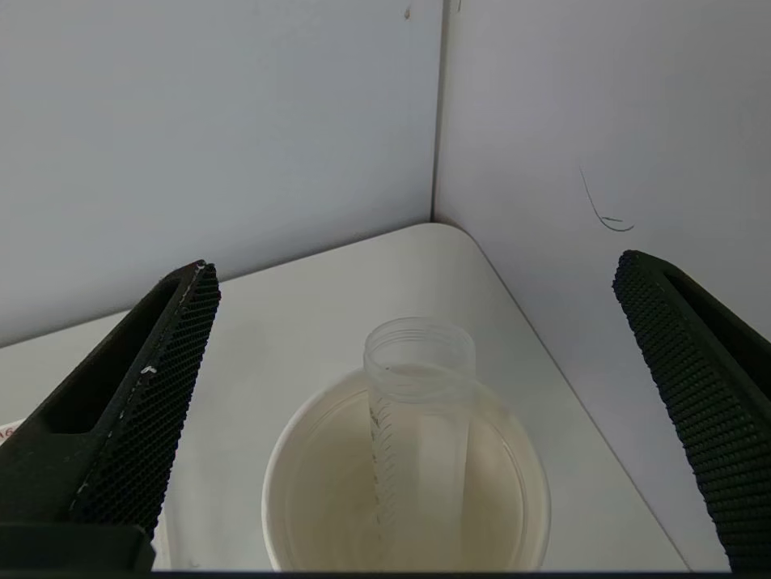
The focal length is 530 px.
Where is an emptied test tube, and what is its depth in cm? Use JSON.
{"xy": [421, 353], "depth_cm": 17.1}
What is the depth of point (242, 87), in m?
0.241
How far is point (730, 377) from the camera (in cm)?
8.5
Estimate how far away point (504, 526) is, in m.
0.144
